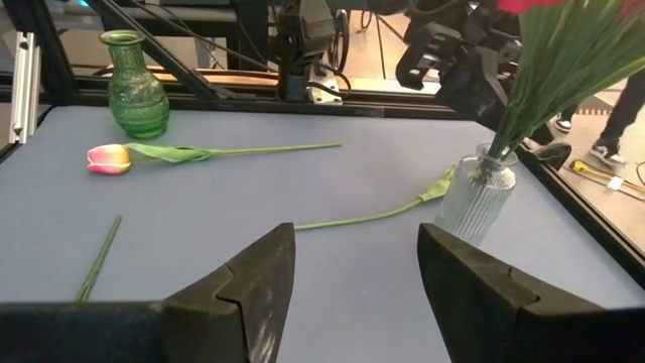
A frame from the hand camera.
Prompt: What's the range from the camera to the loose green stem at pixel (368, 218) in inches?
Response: 15.2 inches.

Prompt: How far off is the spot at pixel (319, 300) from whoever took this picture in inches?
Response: 11.9 inches.

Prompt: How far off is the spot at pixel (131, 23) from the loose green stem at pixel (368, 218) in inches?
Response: 16.5 inches.

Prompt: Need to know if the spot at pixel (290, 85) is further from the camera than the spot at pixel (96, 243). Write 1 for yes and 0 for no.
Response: 1

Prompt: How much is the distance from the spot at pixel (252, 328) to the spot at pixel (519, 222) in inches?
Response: 17.1 inches.

